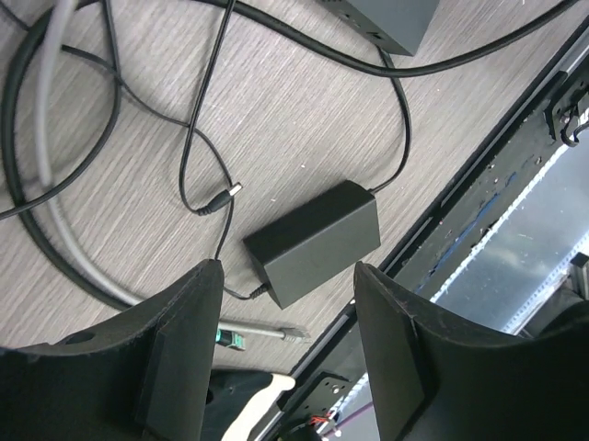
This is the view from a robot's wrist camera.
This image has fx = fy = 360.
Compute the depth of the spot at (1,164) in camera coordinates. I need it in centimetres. 18.0 cm
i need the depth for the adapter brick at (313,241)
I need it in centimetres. 27.1 cm
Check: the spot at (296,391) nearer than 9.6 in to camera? no
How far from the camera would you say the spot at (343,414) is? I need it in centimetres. 52.3 cm
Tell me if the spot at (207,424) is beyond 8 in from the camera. yes
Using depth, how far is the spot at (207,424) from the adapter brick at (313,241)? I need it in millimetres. 220 mm
